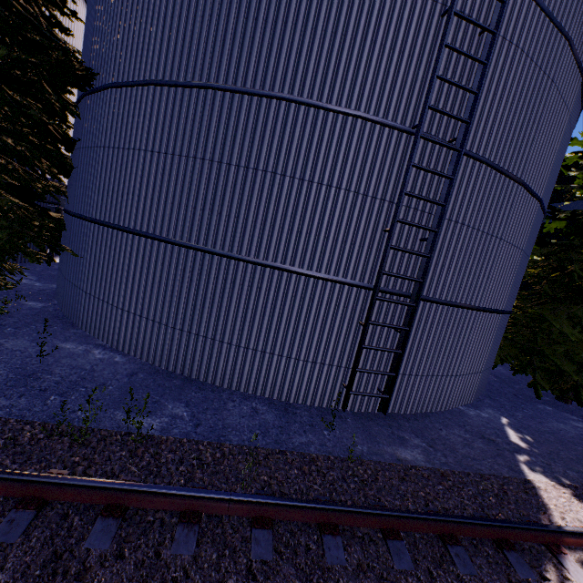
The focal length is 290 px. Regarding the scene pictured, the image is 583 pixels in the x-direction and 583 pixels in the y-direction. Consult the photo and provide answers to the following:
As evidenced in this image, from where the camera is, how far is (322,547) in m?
3.14

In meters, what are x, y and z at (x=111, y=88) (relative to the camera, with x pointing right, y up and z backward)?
(-4.13, 4.65, -6.69)

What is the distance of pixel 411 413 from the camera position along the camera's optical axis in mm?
7059

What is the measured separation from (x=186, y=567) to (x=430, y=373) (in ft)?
20.2

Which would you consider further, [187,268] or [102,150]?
[102,150]

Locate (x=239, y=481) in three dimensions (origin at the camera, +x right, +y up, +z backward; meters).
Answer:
(-0.67, -2.44, -3.74)

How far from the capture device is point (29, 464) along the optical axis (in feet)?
10.9

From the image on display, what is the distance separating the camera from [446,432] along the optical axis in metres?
6.55

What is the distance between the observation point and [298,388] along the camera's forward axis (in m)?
6.25

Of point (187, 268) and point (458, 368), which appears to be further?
point (458, 368)

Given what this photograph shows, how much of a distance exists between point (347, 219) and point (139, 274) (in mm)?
4678

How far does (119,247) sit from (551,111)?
10.5 meters

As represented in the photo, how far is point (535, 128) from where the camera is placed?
6621mm

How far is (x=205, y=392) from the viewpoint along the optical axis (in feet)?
19.5

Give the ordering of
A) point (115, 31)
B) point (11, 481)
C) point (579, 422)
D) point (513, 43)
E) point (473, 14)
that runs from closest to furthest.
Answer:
point (11, 481), point (473, 14), point (513, 43), point (115, 31), point (579, 422)

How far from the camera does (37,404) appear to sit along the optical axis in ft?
14.8

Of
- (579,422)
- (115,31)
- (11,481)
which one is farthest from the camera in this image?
(579,422)

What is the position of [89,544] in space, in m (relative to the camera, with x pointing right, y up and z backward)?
(-1.86, -2.33, -2.69)

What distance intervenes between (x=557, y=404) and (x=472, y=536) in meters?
9.62

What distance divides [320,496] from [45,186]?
396 inches

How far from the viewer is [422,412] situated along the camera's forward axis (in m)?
7.24

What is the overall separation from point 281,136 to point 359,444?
19.5 feet

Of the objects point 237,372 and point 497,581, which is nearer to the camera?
point 497,581
